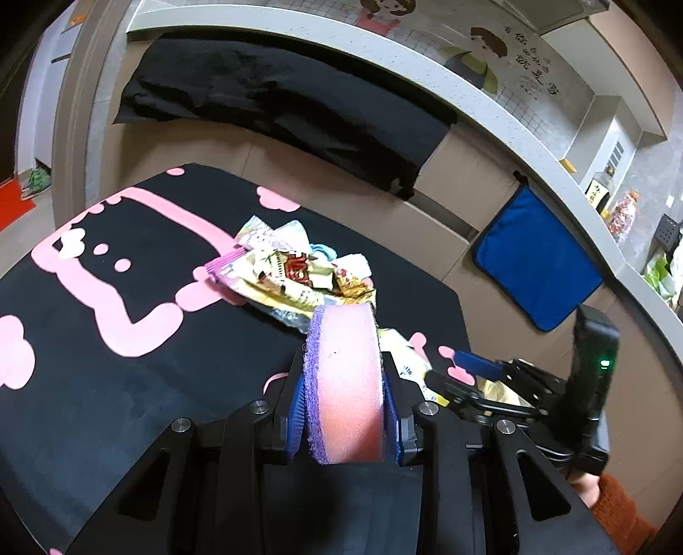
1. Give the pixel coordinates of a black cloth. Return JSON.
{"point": [278, 103]}
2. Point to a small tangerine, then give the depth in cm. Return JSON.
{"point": null, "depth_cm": null}
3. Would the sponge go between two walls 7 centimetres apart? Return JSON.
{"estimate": true}
